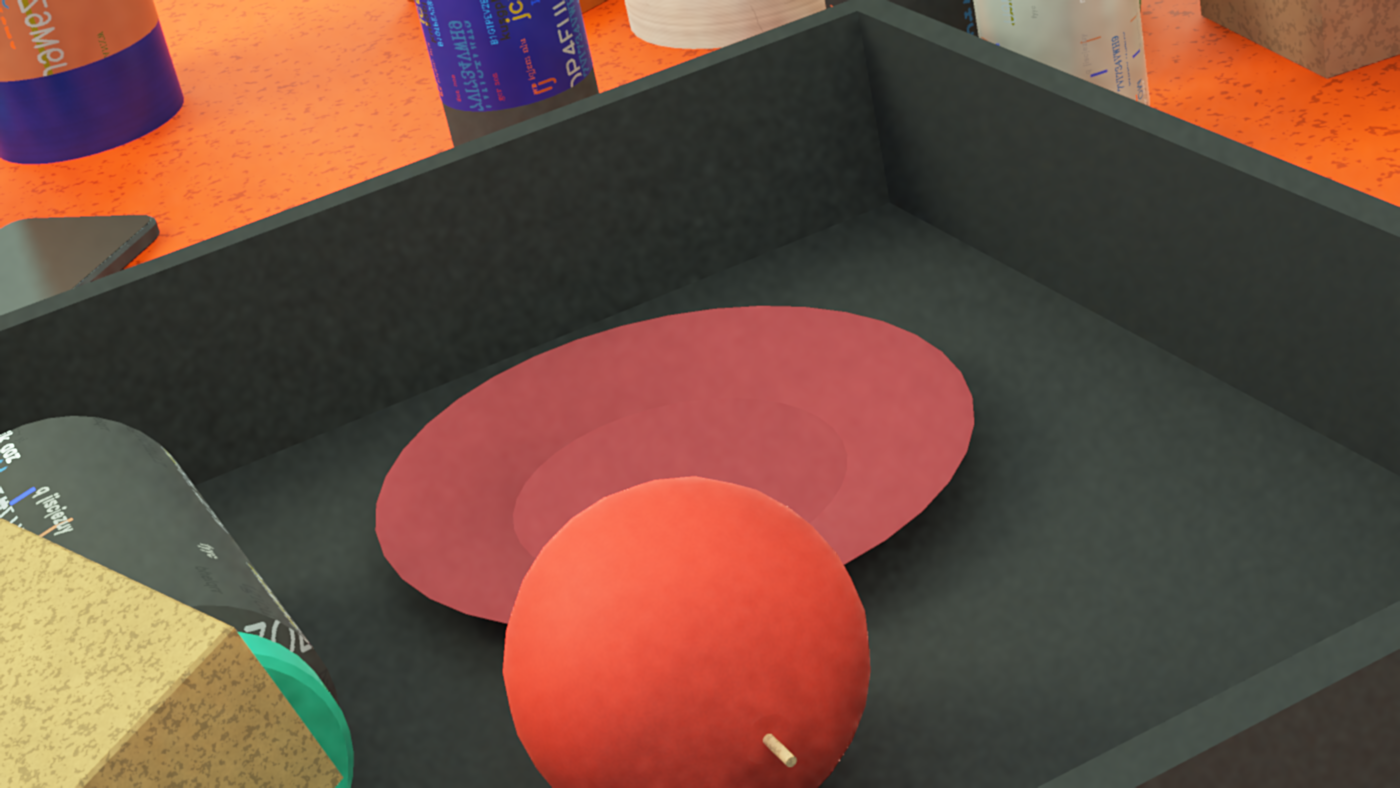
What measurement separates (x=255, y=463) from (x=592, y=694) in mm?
280

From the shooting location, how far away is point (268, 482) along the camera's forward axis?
73.5 cm

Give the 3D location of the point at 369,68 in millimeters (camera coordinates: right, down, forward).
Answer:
(-151, -148, 1071)

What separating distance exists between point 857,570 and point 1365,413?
0.460ft

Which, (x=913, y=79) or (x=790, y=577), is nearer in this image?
(x=790, y=577)

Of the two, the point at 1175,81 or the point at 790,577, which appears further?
the point at 1175,81

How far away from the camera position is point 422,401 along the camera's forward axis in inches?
30.06

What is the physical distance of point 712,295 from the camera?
79.1cm

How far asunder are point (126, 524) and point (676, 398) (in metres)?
0.202

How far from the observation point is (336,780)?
0.466 m

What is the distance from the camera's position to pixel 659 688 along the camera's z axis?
493 mm

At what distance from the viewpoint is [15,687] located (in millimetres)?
448

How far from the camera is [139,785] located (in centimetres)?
43.0

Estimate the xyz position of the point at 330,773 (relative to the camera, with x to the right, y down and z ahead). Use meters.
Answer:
(-0.073, 0.075, 0.464)

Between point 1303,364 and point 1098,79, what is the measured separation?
7.43 inches

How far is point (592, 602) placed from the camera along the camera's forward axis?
1.643ft

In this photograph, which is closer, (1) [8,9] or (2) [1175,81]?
(2) [1175,81]

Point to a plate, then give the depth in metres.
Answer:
[669,412], 0.716 metres
